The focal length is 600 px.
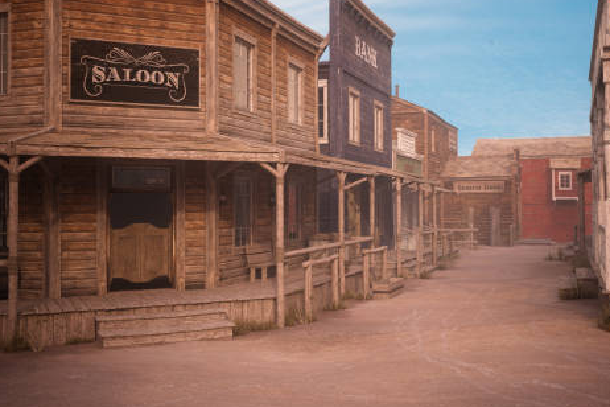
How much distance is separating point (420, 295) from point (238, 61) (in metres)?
7.15

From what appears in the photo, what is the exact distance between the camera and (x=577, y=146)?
40.1 meters

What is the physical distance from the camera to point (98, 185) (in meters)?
11.6

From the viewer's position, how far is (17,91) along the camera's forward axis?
1135 centimetres

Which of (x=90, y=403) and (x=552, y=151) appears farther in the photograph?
(x=552, y=151)

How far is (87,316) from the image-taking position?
9.99 meters

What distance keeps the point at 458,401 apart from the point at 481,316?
222 inches

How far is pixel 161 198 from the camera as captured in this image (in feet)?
50.8

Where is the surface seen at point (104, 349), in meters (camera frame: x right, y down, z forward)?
(-3.04, 2.22, 9.40)

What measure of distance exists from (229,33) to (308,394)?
843 cm

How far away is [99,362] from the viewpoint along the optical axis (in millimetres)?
8512

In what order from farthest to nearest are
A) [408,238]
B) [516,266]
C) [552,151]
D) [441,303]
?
[552,151] → [408,238] → [516,266] → [441,303]

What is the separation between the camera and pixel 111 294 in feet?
38.2

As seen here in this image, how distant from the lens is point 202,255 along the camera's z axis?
40.6 feet

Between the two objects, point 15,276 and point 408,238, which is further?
point 408,238

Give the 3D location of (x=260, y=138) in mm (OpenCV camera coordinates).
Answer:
(-1020, -1520, 13992)

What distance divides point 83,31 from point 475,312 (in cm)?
931

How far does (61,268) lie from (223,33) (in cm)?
560

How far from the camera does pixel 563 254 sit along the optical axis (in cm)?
2399

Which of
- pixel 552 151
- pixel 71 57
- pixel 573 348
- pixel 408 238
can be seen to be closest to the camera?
pixel 573 348

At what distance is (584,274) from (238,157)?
28.8ft

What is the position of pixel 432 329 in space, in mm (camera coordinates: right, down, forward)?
(2220, 2193, 10420)
